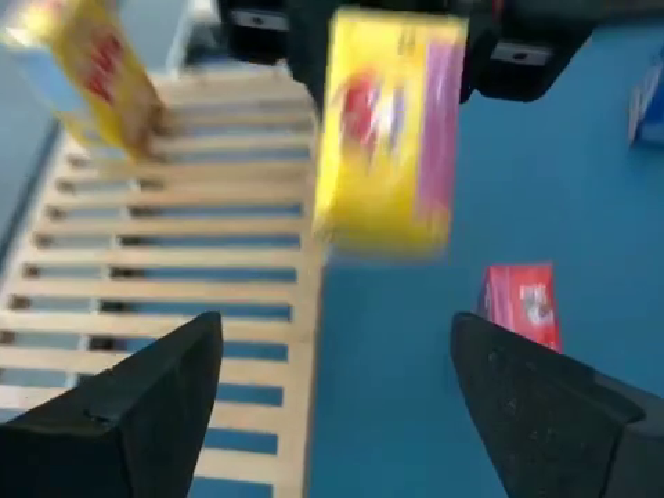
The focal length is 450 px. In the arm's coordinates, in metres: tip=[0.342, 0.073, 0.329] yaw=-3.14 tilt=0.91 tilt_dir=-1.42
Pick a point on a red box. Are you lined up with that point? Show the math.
Red box: at (516, 305)
Where the gripper would land if lowered vertically: (383, 472)
Offset right in the picture ≈ 0.105 m
Offset up in the picture ≈ 0.092 m
Picture right, in the arm's axes = (cos(yaw), sin(yaw)) = (cos(-3.14), sin(-3.14)) = (-1.000, -0.002)
Picture up, in the arm's axes = (-sin(yaw), cos(yaw)) = (0.002, -1.000)
Move = offset right × picture right + offset up × picture up = 0.105 × (-1.000, -0.002) + 0.092 × (0.002, -1.000) = (-0.105, -0.092) m
Target = tip + move = (0.342, 0.073) + (-0.105, -0.092) = (0.237, -0.019) m
Length of the move = √((-0.105)² + (-0.092)²) = 0.140 m
Lined up (within 0.02 m)? 0.140 ≥ 0.02, so no
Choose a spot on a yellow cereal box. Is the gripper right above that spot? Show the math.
Yellow cereal box: at (64, 39)
Where the gripper would land if lowered vertically: (383, 472)
Offset right in the picture ≈ -0.173 m
Offset up in the picture ≈ 0.230 m
Picture right, in the arm's axes = (cos(yaw), sin(yaw)) = (cos(-3.14), sin(-3.14)) = (-1.000, -0.002)
Picture up, in the arm's axes = (-sin(yaw), cos(yaw)) = (0.002, -1.000)
Move = offset right × picture right + offset up × picture up = -0.173 × (-1.000, -0.002) + 0.230 × (0.002, -1.000) = (0.173, -0.230) m
Target = tip + move = (0.342, 0.073) + (0.173, -0.230) = (0.515, -0.157) m
Length of the move = √(0.173² + (-0.230)²) = 0.288 m
Lined up (within 0.02 m)? 0.288 ≥ 0.02, so no
